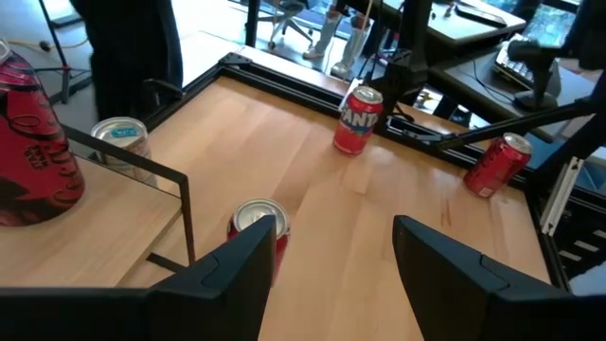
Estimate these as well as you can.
Q: In the camera's image, would moving the red Coca-Cola can @ (258, 207) straight to the left head it toward the red cola can @ (41, 175)?
A: yes
Q: Of the statements the red Coca-Cola can @ (258, 207) is nearer or the red cola can @ (41, 175) is nearer, regarding closeness to the lens, which one holds?
A: the red cola can is nearer
Q: To focus on the red cola can @ (41, 175) instead of the red Coca-Cola can @ (258, 207), should a photographer set the lens farther or nearer?
A: nearer
Q: Packing a shelf left to right in the order shown in the photo, does the red cola can @ (41, 175) go in before or after the red Coca-Cola can @ (258, 207)?
A: before
